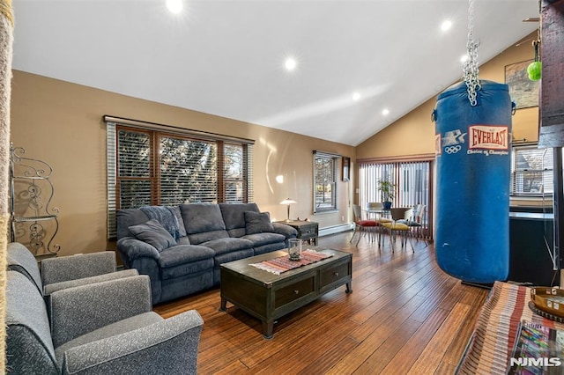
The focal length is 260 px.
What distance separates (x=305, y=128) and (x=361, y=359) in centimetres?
462

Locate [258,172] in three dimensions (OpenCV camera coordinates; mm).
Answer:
(-456, -284, 5055)

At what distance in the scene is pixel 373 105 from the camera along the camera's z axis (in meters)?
5.66

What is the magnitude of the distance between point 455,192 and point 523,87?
564cm

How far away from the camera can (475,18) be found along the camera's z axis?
4215 millimetres

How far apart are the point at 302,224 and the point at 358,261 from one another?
1118 mm

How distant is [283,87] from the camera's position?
14.1ft

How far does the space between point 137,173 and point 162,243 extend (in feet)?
3.96

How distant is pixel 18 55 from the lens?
2.61 meters

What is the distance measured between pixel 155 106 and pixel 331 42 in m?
2.66

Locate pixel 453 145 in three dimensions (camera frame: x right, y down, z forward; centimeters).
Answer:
(88, -22, 133)

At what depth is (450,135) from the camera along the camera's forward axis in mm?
1346

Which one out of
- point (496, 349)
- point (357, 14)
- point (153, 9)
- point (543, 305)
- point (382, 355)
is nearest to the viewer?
point (496, 349)

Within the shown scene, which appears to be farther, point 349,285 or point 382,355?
point 349,285

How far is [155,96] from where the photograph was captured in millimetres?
3592

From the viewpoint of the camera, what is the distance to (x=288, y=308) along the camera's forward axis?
7.58 ft

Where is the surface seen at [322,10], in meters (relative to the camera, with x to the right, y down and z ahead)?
(0.48, -2.15, 3.13)

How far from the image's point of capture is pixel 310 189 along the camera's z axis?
6227 millimetres

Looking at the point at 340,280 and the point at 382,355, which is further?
the point at 340,280

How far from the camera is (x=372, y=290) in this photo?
10.2 feet

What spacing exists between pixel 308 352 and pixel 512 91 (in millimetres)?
6295

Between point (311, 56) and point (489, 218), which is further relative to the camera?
point (311, 56)

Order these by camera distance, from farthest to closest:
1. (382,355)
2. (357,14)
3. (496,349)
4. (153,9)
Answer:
(357,14), (153,9), (382,355), (496,349)
